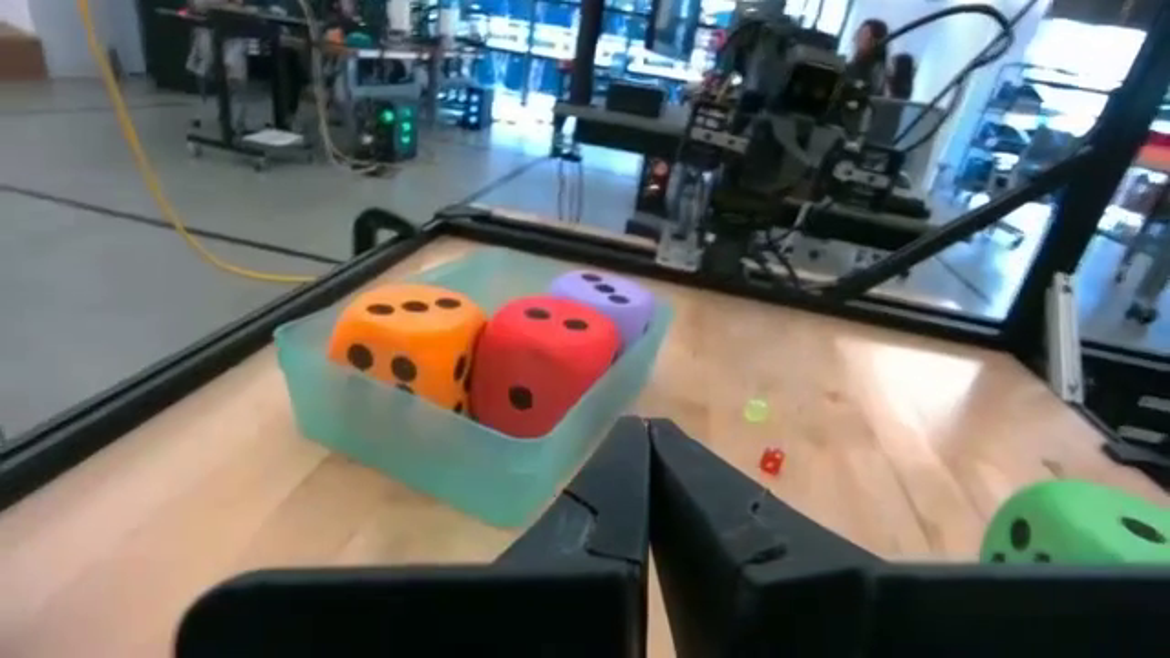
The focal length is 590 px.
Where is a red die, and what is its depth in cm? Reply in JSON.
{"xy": [551, 340], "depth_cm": 35.7}
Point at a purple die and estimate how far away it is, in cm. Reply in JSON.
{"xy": [611, 293], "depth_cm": 44.5}
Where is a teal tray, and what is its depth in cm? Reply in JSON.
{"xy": [498, 474], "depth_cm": 31.2}
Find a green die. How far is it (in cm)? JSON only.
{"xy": [1070, 521], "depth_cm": 28.5}
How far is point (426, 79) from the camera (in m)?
5.295
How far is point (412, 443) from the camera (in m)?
0.327
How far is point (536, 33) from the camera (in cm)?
514.8
